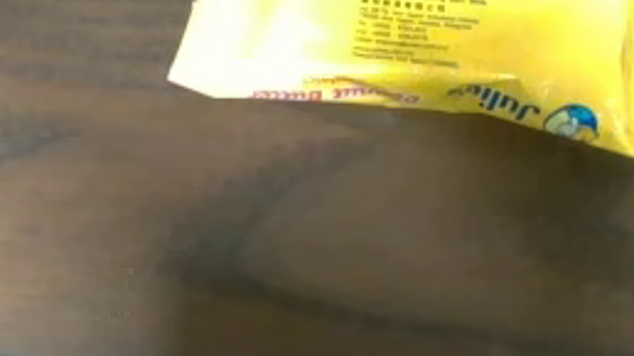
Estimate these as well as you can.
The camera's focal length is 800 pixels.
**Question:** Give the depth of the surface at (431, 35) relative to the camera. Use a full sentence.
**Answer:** The depth at the surface at (431, 35) is 20.2cm.

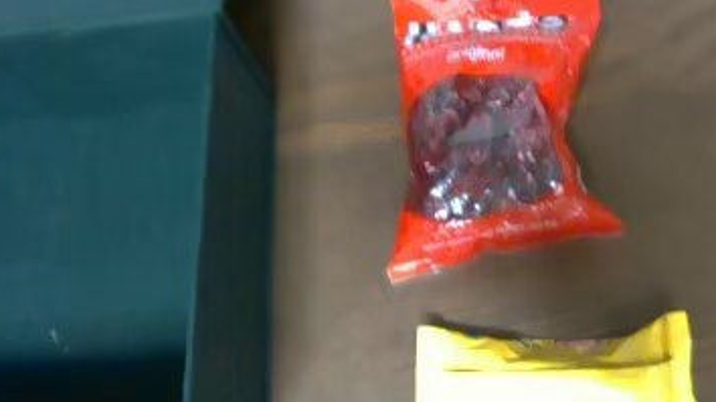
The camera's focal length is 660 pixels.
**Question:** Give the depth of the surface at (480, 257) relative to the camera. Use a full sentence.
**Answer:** The depth at the surface at (480, 257) is 32.4cm.

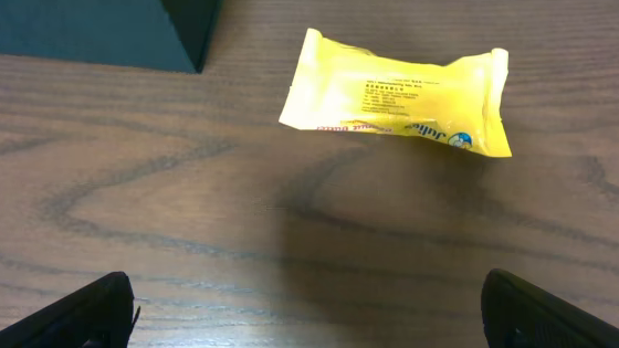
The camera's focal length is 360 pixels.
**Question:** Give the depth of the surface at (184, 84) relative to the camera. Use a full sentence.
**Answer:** The depth at the surface at (184, 84) is 22.9cm.

